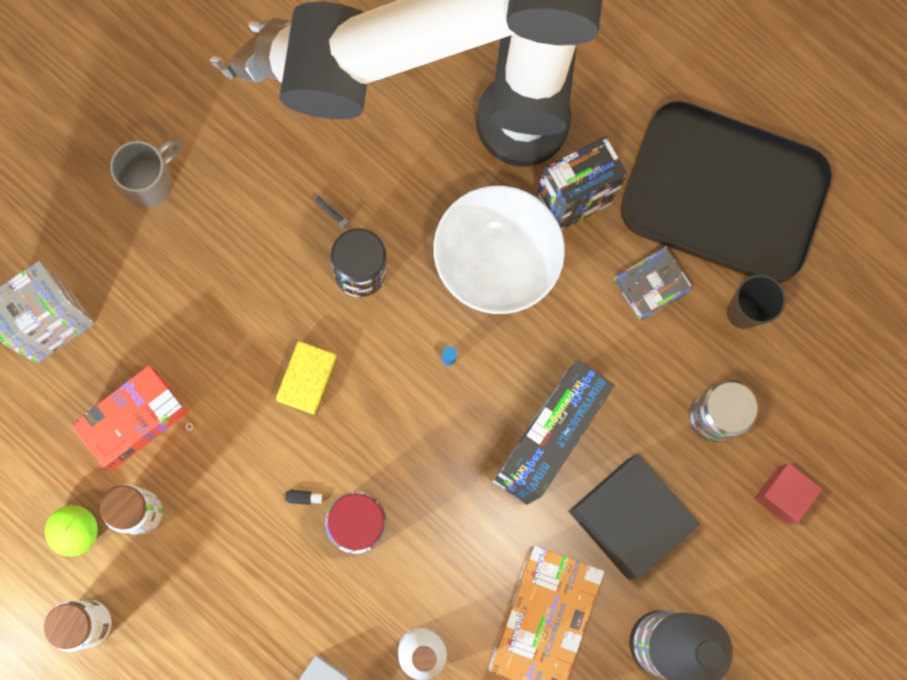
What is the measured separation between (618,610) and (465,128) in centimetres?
71.1

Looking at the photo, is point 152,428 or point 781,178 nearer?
point 152,428

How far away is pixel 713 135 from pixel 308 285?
0.62 metres

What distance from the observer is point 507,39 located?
6.170 feet

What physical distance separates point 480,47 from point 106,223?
59.0 centimetres

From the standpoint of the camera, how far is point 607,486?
188.8 cm

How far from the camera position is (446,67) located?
207.6cm

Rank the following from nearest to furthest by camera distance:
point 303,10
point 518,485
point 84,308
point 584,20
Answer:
1. point 584,20
2. point 303,10
3. point 518,485
4. point 84,308

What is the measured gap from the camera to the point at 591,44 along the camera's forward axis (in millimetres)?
2090

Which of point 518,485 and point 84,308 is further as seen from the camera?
point 84,308

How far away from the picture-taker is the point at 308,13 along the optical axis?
1702mm

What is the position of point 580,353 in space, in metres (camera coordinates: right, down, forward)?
(0.177, 0.019, 2.014)

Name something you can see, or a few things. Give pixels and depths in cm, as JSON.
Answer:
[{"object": "jar", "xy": [131, 509], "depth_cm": 182.2}, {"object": "can", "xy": [359, 262], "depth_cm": 191.1}]

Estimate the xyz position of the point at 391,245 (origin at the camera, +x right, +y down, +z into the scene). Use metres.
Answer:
(-0.087, -0.134, 2.029)

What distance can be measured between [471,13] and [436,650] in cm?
76.7

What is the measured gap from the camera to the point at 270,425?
1.98 m

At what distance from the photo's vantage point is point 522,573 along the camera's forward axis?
76.11 inches

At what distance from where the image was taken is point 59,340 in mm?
1955
